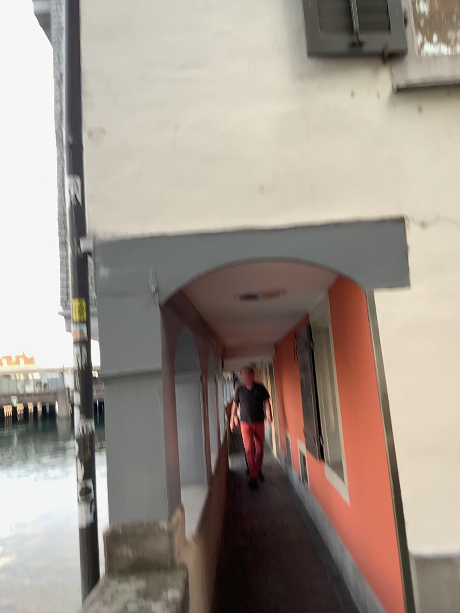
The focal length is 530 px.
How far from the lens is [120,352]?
9.01 feet

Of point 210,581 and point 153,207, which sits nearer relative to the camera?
point 153,207

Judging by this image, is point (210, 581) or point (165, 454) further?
point (210, 581)

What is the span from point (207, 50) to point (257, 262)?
3.94 feet

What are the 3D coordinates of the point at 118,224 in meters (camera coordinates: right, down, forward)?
(-0.59, -0.43, 2.83)

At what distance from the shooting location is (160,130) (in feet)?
9.46

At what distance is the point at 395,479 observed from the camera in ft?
8.49

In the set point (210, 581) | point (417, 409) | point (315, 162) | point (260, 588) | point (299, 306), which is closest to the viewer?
point (417, 409)

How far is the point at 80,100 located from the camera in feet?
9.60

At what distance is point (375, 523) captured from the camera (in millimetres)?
3020

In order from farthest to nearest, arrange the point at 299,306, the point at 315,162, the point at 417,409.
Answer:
the point at 299,306
the point at 315,162
the point at 417,409

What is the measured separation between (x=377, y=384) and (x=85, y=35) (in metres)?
2.49

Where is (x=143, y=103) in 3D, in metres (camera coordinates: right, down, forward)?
(-0.47, -1.11, 2.90)

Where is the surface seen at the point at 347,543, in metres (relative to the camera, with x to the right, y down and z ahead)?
(0.79, 1.60, 3.58)

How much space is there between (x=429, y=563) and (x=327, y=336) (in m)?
2.36

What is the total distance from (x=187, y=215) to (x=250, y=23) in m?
1.13

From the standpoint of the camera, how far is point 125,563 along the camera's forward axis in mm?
2501

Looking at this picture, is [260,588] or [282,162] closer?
[282,162]

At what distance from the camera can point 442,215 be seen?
9.05 ft

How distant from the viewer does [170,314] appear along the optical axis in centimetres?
316

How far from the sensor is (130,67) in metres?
2.93

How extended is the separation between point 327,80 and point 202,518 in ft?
9.44

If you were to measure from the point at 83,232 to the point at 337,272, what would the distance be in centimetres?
137
